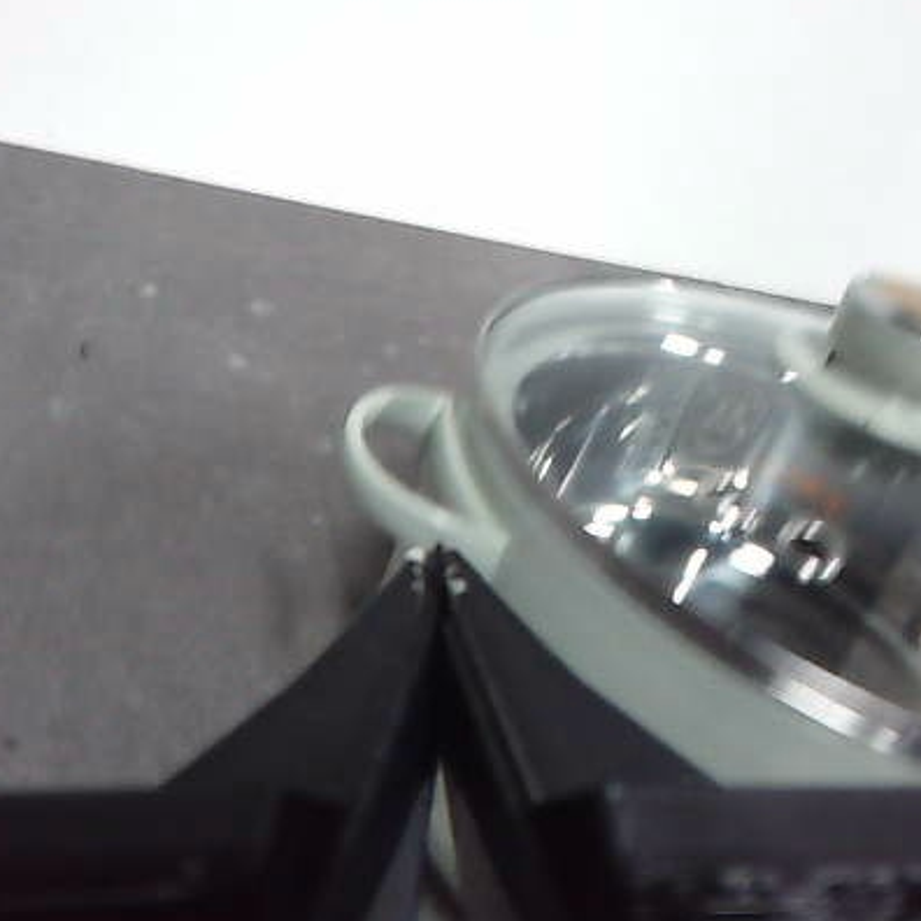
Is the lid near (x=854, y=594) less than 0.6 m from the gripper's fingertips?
yes
